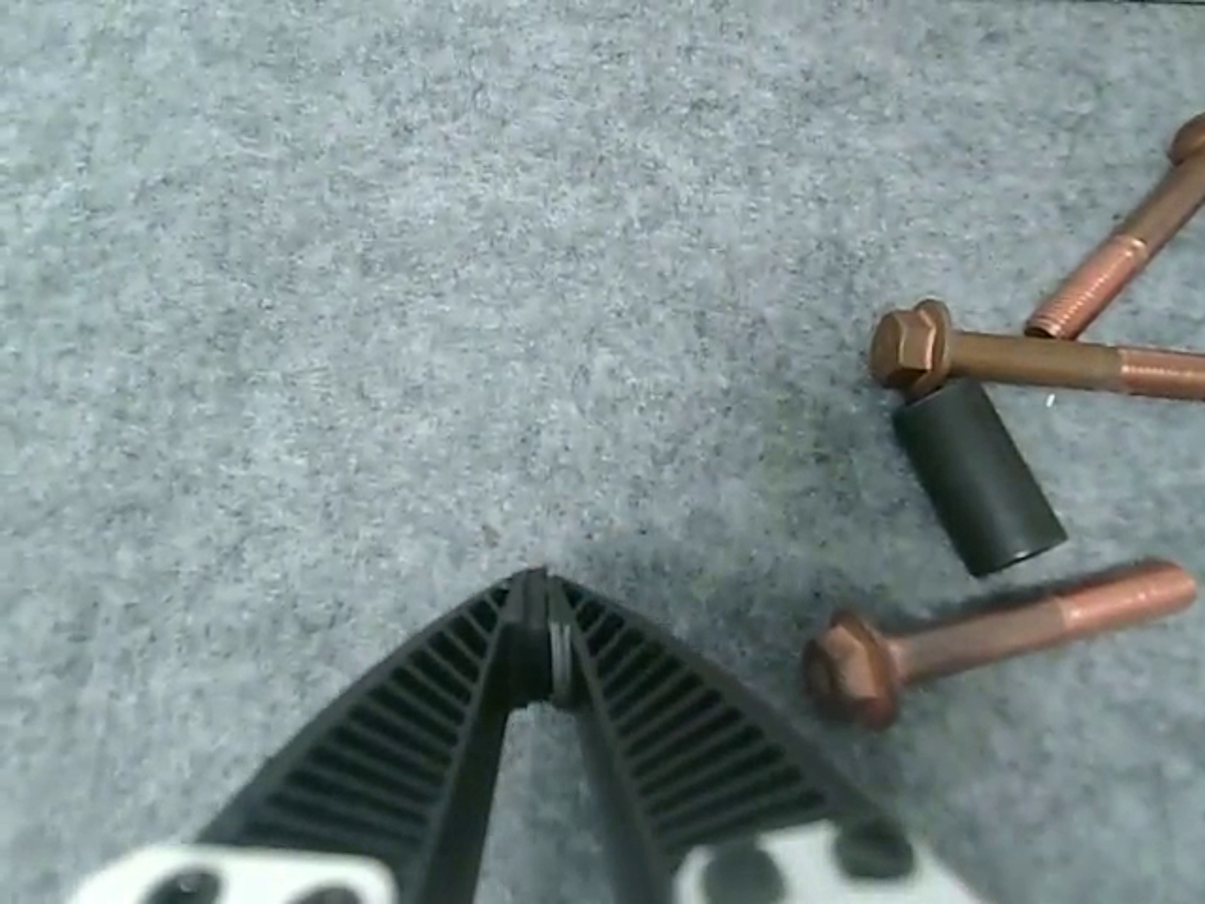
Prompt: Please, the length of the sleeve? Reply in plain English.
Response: The longest visible dimension of the sleeve is 3.4cm.

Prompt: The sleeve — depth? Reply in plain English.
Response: The depth of the sleeve is 15.7cm.

